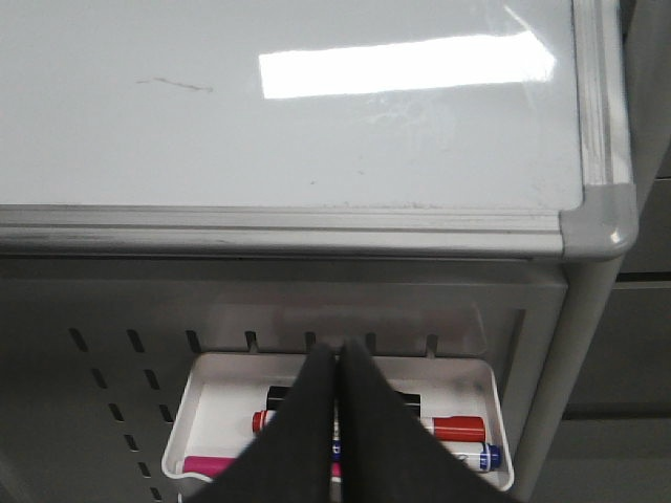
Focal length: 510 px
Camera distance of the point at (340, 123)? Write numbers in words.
Twenty-four centimetres.
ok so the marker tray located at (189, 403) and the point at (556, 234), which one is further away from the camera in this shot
The marker tray located at (189, 403).
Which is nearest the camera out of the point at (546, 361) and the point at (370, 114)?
The point at (370, 114).
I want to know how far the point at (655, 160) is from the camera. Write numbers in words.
Twenty-four centimetres.
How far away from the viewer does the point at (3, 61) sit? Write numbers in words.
Twenty-five centimetres.
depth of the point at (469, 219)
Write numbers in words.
Twenty-three centimetres.
